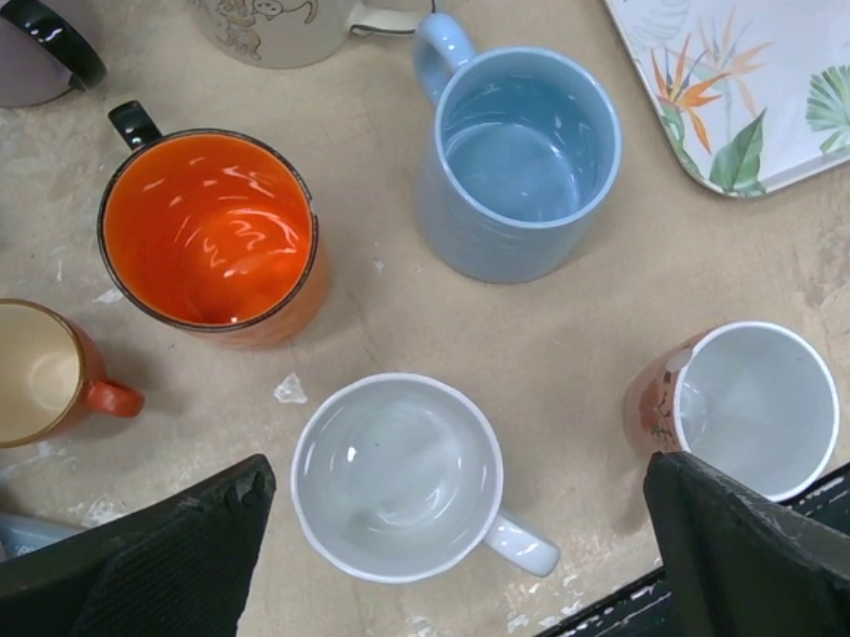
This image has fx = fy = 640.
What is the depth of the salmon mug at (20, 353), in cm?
28.0
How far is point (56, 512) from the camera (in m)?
0.318
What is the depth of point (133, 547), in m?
0.093
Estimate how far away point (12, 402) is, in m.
0.274
